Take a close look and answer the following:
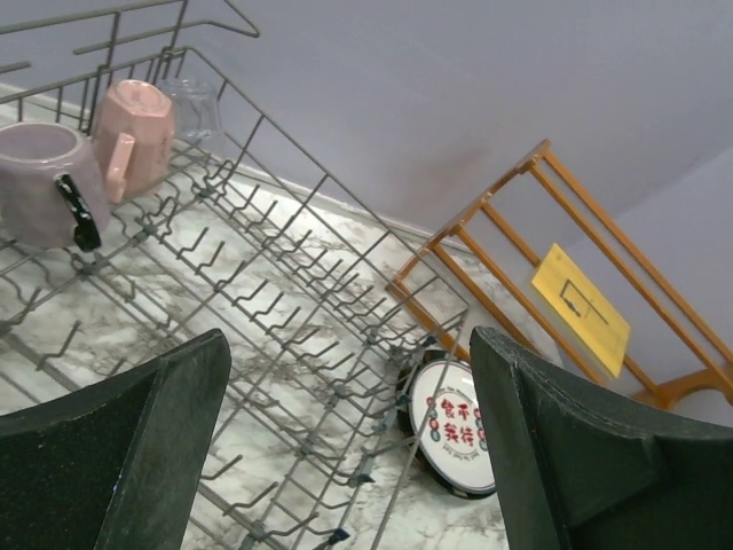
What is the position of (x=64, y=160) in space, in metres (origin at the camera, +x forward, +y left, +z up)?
(0.375, 0.258, 0.101)

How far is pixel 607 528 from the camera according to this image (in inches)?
2.69

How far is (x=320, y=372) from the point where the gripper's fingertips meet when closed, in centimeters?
47.9

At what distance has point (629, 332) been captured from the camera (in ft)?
2.686

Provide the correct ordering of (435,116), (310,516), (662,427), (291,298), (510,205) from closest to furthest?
(662,427), (310,516), (291,298), (435,116), (510,205)

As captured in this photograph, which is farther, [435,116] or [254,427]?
[435,116]

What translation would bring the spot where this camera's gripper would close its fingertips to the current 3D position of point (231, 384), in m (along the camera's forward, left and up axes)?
(0.371, 0.154, -0.101)

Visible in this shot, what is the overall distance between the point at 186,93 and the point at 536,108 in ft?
1.703

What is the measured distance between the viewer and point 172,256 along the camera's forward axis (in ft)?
1.881

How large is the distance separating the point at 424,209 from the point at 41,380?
662 mm

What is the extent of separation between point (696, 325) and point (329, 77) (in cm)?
68.4

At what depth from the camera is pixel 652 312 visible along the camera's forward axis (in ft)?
2.872

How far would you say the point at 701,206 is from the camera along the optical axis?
855mm

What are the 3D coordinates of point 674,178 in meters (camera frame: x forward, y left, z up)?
(0.894, -0.611, 0.207)

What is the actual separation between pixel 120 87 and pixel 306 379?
0.396m

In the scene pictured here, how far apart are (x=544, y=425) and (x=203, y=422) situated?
0.089m

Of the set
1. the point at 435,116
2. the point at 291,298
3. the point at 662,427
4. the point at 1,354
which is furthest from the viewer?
the point at 435,116

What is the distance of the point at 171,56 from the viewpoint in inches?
20.80

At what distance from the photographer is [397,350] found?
0.660m

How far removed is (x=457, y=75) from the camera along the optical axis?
0.642 m

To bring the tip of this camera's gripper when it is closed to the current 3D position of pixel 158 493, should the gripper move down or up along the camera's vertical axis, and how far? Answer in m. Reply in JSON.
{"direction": "down", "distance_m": 0.028}

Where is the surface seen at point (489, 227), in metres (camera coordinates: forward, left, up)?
(0.798, -0.211, 0.095)

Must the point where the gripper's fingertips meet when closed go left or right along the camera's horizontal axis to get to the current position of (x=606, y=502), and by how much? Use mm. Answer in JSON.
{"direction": "right", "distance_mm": 42}

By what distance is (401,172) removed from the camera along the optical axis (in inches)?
31.01

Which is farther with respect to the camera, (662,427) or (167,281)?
(167,281)

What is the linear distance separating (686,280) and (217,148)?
885mm
